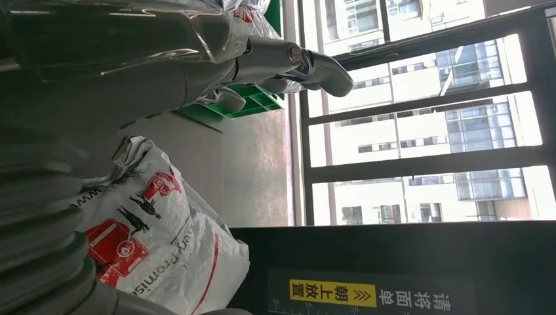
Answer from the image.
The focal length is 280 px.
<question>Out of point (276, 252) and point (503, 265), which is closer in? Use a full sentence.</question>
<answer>The nearer to the camera, of point (276, 252) and point (503, 265), is point (503, 265).</answer>
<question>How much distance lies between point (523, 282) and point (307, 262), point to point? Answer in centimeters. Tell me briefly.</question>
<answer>distance from point (523, 282) to point (307, 262) is roughly 19.7cm</answer>
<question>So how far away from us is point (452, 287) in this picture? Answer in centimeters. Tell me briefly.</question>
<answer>Point (452, 287) is at a depth of 26.2cm.</answer>
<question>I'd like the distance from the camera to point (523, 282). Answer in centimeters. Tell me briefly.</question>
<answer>In camera coordinates, point (523, 282) has a depth of 24.1cm.</answer>
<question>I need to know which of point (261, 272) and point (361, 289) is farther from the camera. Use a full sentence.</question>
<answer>Ranking point (261, 272) and point (361, 289) by depth, the farther comes out as point (261, 272).</answer>
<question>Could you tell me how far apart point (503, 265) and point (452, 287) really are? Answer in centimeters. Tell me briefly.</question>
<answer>distance from point (503, 265) to point (452, 287) is roughly 4.7cm</answer>
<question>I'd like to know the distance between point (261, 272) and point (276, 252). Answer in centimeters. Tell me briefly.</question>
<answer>Between point (261, 272) and point (276, 252), the distance is 3.1cm.</answer>
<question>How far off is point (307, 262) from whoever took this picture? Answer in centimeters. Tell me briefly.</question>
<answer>By my estimate, point (307, 262) is 32.1cm from the camera.</answer>
